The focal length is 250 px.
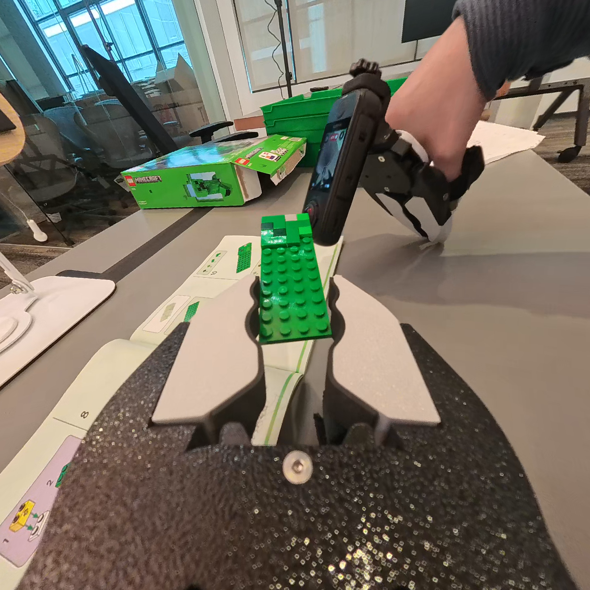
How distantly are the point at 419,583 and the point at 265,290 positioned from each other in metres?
0.10

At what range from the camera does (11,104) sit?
336.3cm

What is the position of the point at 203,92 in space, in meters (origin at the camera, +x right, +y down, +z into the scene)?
(-1.320, -2.937, 3.587)

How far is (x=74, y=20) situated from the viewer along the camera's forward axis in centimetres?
355.2

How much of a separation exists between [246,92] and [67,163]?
268.2 centimetres

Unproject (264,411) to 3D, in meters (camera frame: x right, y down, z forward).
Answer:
(-0.019, 0.073, 0.154)

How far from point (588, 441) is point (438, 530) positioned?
0.544 ft

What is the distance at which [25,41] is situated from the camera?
3.53 metres

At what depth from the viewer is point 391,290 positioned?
0.24 metres

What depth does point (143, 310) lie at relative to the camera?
0.903 feet

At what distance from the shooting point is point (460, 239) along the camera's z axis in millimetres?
287

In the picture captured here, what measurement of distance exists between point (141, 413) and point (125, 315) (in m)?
0.26

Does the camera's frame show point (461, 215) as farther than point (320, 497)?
Yes

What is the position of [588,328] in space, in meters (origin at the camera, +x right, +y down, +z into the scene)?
(0.215, 0.024, 0.181)

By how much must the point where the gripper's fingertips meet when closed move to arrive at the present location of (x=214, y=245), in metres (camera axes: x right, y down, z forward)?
(-0.118, -0.064, 0.222)

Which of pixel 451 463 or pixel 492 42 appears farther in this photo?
pixel 492 42

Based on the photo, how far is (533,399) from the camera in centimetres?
15.2

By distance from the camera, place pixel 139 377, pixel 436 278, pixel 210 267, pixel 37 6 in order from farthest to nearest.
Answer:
pixel 37 6 → pixel 210 267 → pixel 436 278 → pixel 139 377

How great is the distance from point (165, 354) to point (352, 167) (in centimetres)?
18.2

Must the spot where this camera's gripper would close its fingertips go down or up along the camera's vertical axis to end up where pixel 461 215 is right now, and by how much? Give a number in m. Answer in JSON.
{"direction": "up", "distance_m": 0.097}

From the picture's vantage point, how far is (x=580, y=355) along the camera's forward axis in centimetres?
16.7

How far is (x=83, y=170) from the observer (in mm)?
2635

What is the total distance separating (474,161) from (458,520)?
0.869 ft

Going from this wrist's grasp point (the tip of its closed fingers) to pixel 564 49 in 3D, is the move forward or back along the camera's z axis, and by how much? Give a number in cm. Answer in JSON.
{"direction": "forward", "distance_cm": 2.0}

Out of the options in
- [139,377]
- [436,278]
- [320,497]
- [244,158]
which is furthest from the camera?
[244,158]

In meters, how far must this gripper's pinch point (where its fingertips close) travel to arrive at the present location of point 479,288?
0.19
